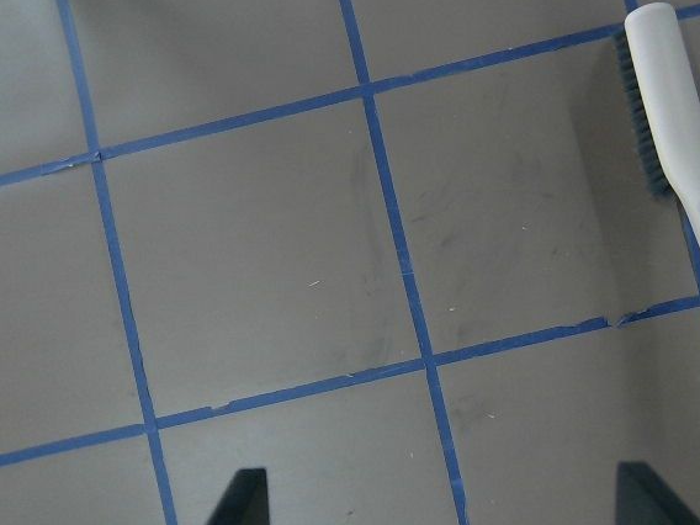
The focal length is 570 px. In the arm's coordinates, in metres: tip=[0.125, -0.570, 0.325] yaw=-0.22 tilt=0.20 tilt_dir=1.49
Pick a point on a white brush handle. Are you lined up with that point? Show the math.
White brush handle: at (661, 62)
Where the gripper would land: (426, 375)
Offset right in the picture ≈ 0.180 m
Offset up in the picture ≈ 0.236 m
Picture right, in the arm's axes = (cos(yaw), sin(yaw)) = (cos(-0.22), sin(-0.22)) = (0.976, -0.218)
Picture up, in the arm's axes = (-sin(yaw), cos(yaw)) = (0.218, 0.976)
Move = offset right × picture right + offset up × picture up = 0.180 × (0.976, -0.218) + 0.236 × (0.218, 0.976) = (0.227, 0.191) m
Target = tip + move = (0.125, -0.570) + (0.227, 0.191) = (0.352, -0.379) m
Distance to move = √(0.227² + 0.191²) = 0.297 m
Lined up (within 0.02 m)? 0.297 ≥ 0.02, so no
